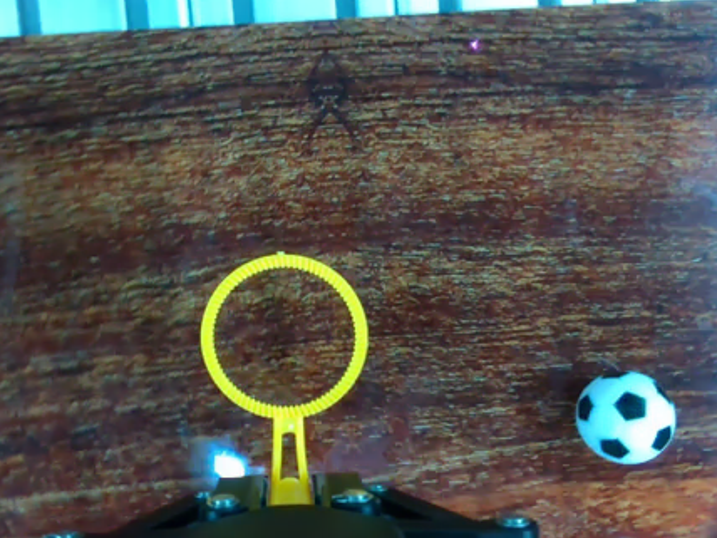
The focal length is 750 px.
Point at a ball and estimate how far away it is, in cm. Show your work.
Location: (624, 419)
Opposite edges: (625, 374), (625, 463)
Apparent size = 463 - 374 = 89 px
True size ≈ 3.3 cm
Depth = focal length × true size / apparent size = 750 × 3.3 / 89 = 27.8 cm
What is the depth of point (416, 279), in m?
0.303
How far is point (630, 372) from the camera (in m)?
0.294
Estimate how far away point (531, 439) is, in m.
0.315
